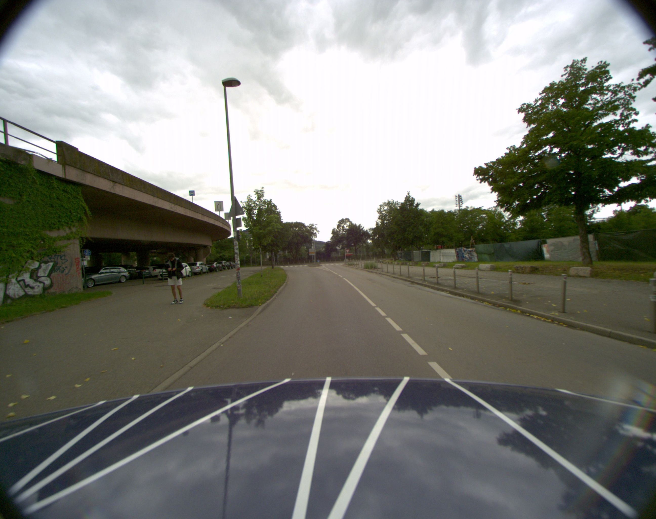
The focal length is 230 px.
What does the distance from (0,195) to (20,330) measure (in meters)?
6.31

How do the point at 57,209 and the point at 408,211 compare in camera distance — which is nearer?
the point at 57,209

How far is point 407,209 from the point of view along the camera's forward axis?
1311 inches

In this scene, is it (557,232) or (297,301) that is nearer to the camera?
(297,301)

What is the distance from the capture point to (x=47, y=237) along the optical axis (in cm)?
992

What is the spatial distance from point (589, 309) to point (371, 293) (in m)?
6.62

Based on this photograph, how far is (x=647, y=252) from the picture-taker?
12332 millimetres

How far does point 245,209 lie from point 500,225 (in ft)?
195

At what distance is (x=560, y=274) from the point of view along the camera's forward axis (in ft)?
38.3

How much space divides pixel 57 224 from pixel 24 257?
2.01 m

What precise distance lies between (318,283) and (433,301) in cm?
854

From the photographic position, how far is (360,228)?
232 ft

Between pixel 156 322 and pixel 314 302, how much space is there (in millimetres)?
4974

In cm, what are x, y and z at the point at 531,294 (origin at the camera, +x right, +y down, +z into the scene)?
(717, 114, 817)

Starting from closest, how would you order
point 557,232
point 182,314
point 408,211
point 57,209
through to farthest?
point 182,314 < point 57,209 < point 408,211 < point 557,232

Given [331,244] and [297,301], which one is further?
[331,244]

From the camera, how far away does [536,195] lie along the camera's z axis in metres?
11.2

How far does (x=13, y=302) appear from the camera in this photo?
8.68m

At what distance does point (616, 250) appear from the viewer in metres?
13.6

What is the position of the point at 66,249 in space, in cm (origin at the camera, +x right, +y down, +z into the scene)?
(-1227, -56, 1074)

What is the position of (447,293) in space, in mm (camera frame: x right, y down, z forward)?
(4888, 1292, 9570)

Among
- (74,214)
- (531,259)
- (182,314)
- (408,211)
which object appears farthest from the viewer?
(408,211)

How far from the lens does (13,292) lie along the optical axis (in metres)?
8.72
